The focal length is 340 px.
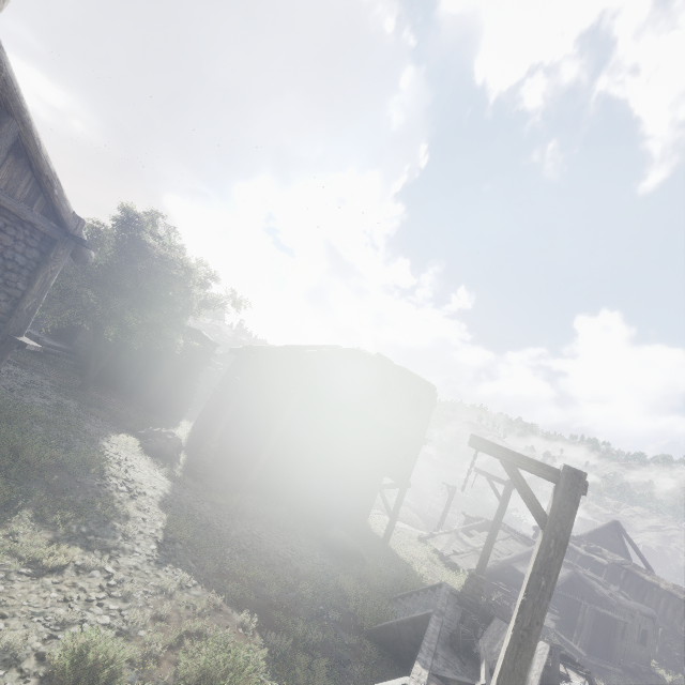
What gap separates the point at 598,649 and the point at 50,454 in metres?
28.0

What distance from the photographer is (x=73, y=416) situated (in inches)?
595

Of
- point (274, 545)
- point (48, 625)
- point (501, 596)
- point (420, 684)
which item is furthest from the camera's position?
point (501, 596)

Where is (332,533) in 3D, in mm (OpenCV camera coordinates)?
(-475, 8925, 16000)

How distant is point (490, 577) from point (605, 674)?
6749 mm

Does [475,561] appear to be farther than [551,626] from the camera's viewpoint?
Yes

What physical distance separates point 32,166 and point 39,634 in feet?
30.2

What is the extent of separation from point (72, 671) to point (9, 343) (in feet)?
23.7

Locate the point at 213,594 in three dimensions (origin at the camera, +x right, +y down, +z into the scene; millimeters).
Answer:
(-3386, 6618, 8992)

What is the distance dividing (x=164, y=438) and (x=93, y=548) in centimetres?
832

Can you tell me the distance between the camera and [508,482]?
13328mm

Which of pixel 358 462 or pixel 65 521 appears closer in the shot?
pixel 65 521

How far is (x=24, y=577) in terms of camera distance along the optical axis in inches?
271

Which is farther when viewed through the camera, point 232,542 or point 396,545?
point 396,545

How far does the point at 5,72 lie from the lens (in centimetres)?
630

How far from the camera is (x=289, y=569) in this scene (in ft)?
41.5

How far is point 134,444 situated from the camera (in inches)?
606

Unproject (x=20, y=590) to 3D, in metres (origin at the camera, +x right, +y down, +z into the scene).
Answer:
(-6.18, 4.76, 6.59)

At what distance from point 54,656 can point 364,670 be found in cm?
712

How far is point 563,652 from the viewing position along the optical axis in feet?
31.9

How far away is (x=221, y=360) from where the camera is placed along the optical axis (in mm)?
44844

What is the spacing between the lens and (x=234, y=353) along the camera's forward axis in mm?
21797

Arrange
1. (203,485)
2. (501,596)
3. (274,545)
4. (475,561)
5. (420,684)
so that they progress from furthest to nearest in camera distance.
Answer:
(475,561), (501,596), (203,485), (274,545), (420,684)
